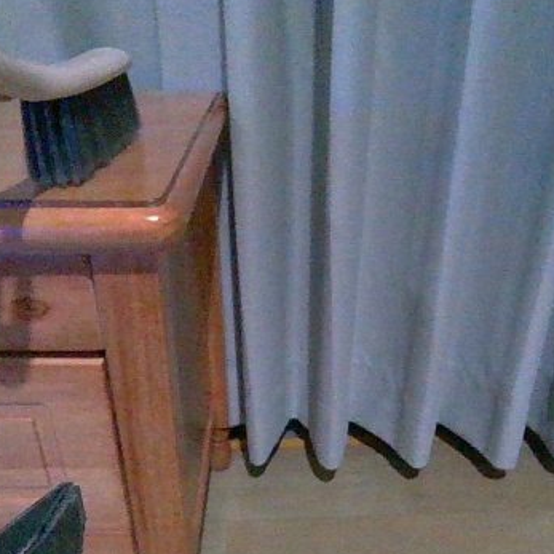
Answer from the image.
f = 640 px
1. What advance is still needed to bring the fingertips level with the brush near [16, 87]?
The approach depth from the fingertips to the brush near [16, 87] is about 28.6 centimetres.
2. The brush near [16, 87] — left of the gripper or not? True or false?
true
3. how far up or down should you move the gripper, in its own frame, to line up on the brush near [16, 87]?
The up/down move of the end effector in its own frame that lines it up with the brush near [16, 87] is 3.0 centimetres up.
